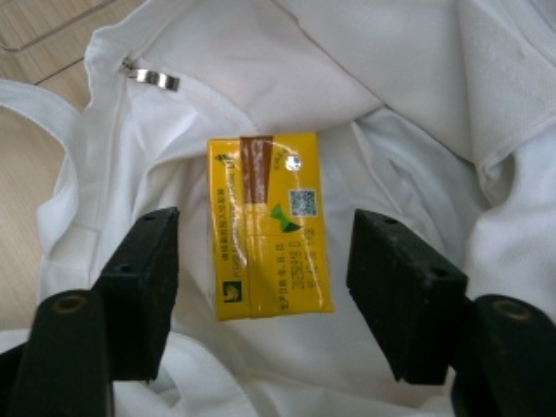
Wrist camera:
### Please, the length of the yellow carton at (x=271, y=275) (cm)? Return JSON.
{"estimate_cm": 6.0}

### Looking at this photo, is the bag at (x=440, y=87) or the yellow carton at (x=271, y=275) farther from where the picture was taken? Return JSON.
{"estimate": "bag"}

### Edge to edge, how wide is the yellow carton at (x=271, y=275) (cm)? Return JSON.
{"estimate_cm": 3.7}

